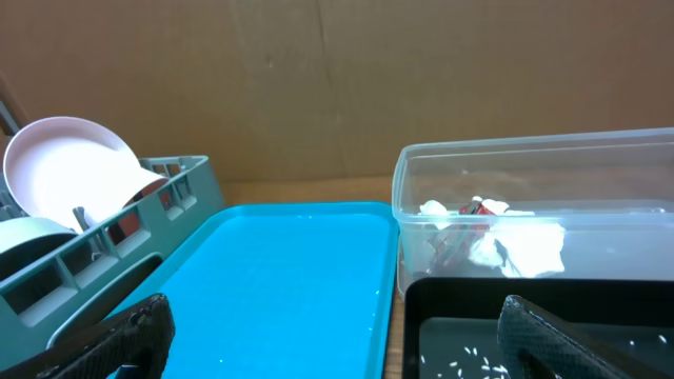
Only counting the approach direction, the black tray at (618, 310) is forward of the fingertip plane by 14 cm.
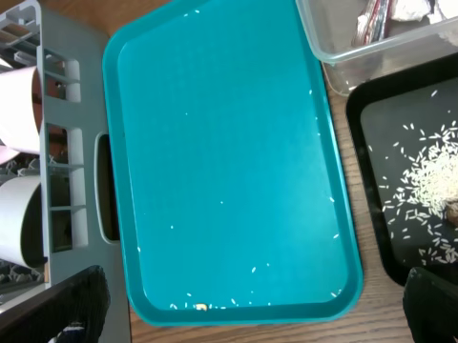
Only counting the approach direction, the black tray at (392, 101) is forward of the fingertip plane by 23 cm.
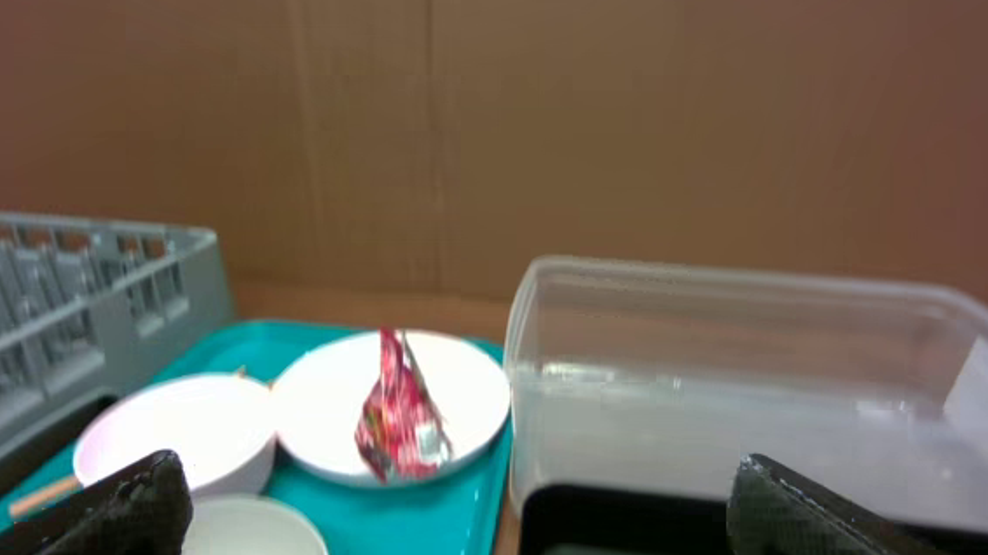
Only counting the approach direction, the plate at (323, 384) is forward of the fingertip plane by 31 cm.
